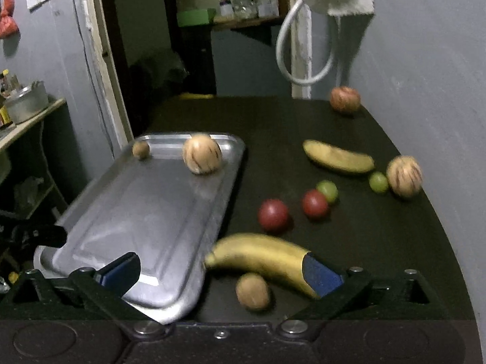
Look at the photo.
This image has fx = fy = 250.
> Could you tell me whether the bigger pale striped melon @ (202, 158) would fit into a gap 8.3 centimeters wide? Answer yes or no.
yes
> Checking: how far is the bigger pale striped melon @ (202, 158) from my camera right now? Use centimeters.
33.1 centimeters
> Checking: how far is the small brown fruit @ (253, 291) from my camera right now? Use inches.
7.4 inches
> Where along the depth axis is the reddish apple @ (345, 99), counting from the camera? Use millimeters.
441 millimeters
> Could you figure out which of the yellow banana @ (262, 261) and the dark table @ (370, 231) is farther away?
the dark table
